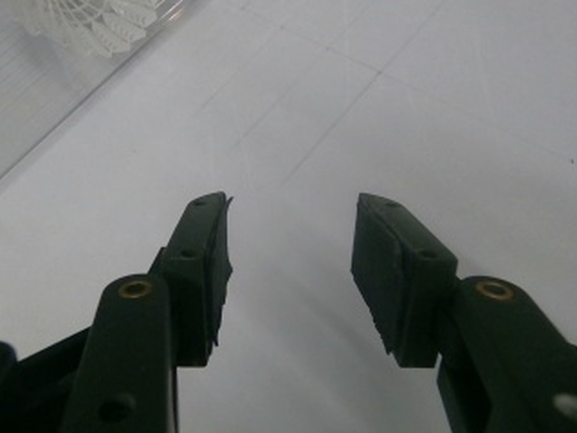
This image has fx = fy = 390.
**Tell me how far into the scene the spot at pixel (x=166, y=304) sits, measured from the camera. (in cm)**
6.6 centimetres

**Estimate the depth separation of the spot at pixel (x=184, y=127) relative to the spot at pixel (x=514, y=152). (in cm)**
2.9 centimetres

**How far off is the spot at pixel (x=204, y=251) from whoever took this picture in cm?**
7.7 centimetres

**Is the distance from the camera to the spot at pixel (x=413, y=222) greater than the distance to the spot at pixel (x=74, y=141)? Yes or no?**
no

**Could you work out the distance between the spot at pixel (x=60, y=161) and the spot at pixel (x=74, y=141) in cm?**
1.3 centimetres

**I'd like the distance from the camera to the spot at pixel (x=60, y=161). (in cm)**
19.4 centimetres

